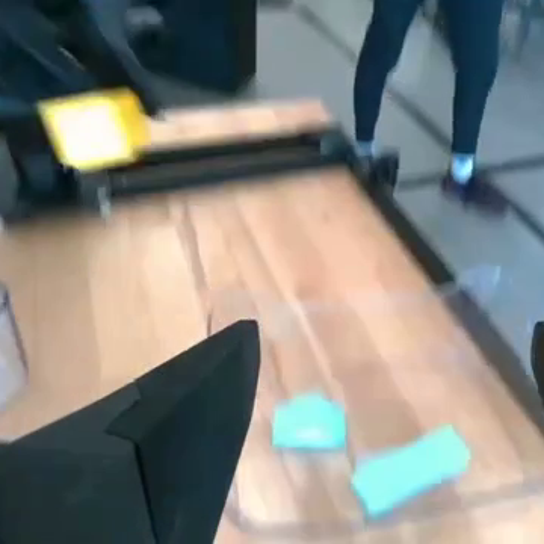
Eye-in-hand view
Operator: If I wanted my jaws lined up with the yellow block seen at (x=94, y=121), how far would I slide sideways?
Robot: left 13.2 cm
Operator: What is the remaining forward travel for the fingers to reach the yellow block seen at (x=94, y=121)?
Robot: about 15.0 cm
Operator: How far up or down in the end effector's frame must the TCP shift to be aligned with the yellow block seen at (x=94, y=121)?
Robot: up 3.9 cm
